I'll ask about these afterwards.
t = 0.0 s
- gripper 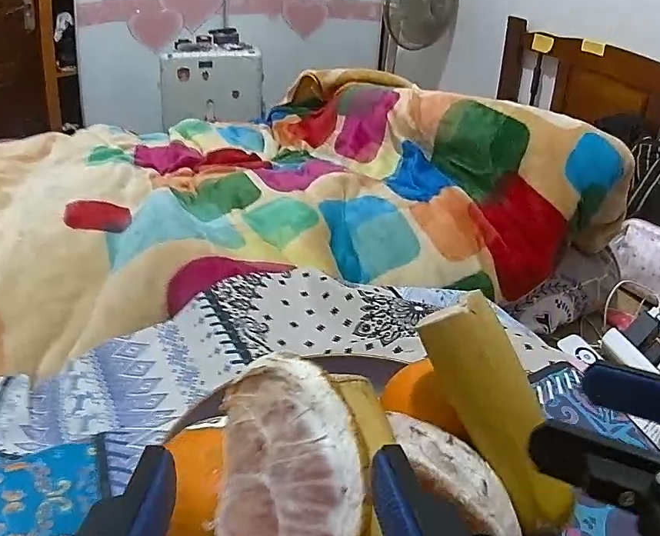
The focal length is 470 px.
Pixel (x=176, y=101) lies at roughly 1518 millimetres from the camera.
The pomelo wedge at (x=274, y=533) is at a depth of 127 millimetres.
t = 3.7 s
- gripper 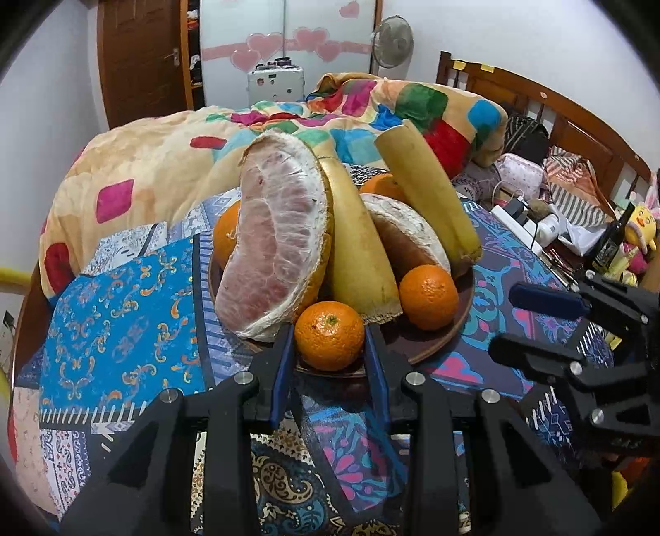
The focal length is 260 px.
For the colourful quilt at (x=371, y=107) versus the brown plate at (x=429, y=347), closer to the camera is the brown plate.
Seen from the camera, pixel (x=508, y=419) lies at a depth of 51 millimetres.
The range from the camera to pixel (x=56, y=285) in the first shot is 402 millimetres.
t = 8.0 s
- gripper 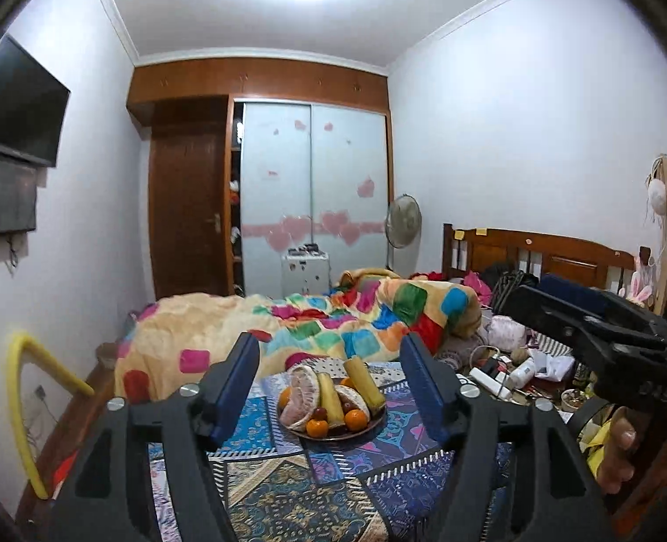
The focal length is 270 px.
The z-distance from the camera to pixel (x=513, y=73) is 1003 millimetres.
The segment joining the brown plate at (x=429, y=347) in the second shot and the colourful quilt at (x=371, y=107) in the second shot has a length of 769 millimetres.
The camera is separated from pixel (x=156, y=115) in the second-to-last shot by 1621 millimetres.
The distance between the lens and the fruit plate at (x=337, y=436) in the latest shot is 365 millimetres.
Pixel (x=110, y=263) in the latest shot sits 1584 millimetres from the camera.
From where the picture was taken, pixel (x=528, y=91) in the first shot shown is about 1495 millimetres away.
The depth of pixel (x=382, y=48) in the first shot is 2011 millimetres.
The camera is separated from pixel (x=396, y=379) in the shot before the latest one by 78 millimetres.
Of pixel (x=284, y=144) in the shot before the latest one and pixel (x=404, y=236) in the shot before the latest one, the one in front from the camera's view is pixel (x=284, y=144) in the shot before the latest one.
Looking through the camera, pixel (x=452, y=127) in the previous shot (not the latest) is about 493 millimetres away.
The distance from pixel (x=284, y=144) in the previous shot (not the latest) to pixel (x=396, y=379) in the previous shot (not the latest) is 120 millimetres.
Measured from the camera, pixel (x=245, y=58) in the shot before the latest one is 1282 millimetres away.
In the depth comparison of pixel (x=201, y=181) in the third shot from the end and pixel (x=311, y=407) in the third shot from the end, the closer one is pixel (x=311, y=407) in the third shot from the end.
